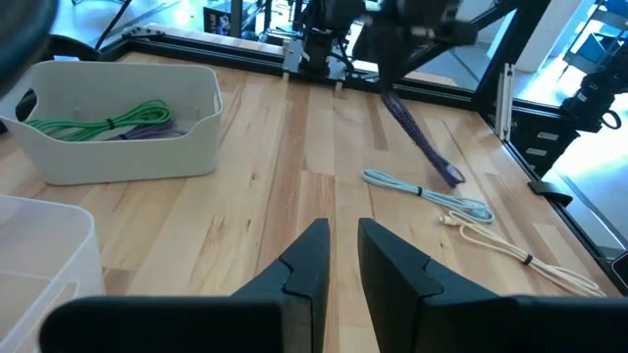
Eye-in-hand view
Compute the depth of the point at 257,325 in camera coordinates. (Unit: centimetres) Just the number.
3.6

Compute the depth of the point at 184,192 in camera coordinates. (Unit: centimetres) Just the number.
35.1

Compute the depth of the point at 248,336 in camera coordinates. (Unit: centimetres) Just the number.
3.6

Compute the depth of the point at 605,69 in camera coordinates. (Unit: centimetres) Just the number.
62.0

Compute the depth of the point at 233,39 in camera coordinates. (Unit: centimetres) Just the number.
74.7

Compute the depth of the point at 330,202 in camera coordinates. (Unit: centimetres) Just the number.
37.8

